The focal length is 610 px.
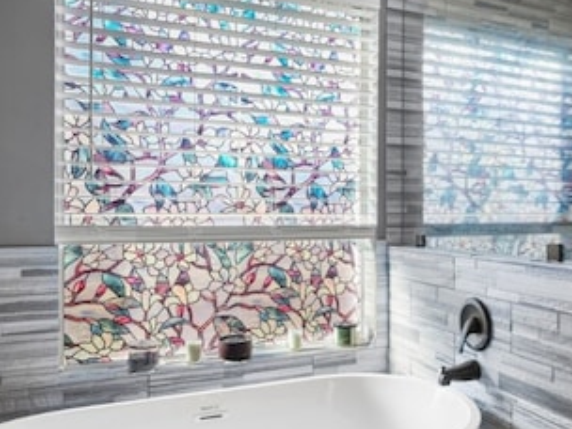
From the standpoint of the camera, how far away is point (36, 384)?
2.31 meters

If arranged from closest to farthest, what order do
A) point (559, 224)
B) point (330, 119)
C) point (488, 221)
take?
point (559, 224), point (488, 221), point (330, 119)

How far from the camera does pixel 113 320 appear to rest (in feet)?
8.08

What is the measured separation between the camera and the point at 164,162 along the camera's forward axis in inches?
95.2

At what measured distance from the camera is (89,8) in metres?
2.33

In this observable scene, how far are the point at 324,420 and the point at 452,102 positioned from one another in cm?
136

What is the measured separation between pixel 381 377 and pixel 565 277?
0.87 metres

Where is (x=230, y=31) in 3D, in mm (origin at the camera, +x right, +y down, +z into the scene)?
(-213, -736, 2483)

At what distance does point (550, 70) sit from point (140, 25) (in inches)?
59.8

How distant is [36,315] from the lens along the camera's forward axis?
228 centimetres

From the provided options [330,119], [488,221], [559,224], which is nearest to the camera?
[559,224]

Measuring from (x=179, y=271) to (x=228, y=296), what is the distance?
0.22 meters

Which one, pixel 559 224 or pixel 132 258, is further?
pixel 132 258

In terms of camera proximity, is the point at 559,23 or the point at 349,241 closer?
the point at 559,23

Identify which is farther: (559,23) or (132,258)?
(132,258)

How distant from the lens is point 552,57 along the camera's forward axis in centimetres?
198

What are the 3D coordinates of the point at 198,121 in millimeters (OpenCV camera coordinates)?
(-329, -364, 2437)

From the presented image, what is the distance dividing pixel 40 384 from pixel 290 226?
3.48 feet

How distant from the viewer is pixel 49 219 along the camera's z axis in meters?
2.30

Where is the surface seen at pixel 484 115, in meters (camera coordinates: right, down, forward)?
(0.77, -0.39, 2.29)

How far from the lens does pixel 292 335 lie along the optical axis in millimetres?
2590

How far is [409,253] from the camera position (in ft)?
8.41

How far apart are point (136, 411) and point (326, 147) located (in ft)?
4.09
